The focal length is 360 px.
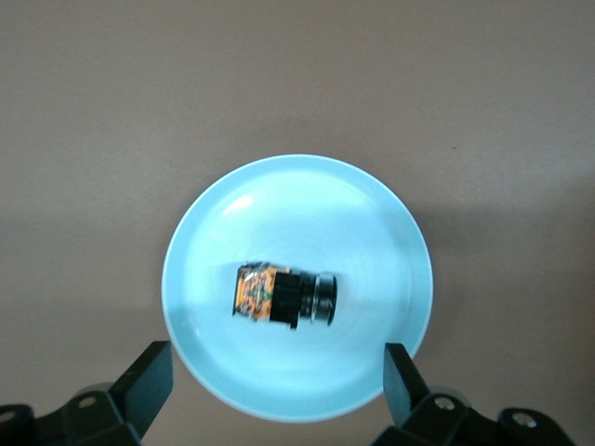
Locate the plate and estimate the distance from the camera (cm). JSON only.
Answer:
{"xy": [214, 242], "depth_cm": 25.4}

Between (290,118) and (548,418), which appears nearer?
(548,418)

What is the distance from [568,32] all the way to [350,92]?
0.543 ft

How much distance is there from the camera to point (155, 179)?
0.259 metres

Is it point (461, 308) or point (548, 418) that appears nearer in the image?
point (548, 418)

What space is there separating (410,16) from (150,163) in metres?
0.215

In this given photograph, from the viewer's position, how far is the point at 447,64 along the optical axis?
0.260m

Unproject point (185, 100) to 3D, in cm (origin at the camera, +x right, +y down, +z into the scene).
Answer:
(-8.2, -9.0, 25.6)

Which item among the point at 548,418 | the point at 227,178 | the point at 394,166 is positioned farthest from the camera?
the point at 394,166

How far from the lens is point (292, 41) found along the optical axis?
25.6 cm

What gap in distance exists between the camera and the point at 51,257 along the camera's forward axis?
26.0cm

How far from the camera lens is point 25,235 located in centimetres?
25.8

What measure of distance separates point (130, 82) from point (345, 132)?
15.7 cm

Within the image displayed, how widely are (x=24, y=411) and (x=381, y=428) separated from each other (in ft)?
0.810

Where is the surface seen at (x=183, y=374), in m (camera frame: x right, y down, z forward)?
(-0.087, 0.111, 0.268)

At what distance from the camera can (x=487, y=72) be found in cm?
26.1

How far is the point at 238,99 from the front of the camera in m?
0.257

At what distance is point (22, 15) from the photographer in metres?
0.249
